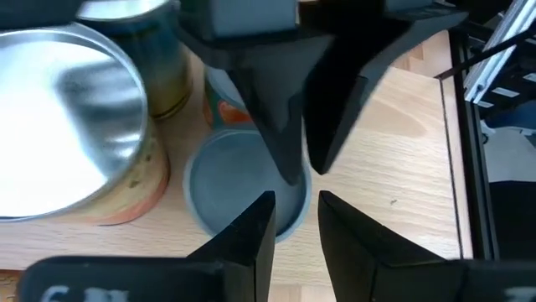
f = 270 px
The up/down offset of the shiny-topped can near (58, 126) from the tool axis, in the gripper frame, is 1.4 inches up.
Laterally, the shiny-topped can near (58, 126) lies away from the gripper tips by 3.1 inches left.
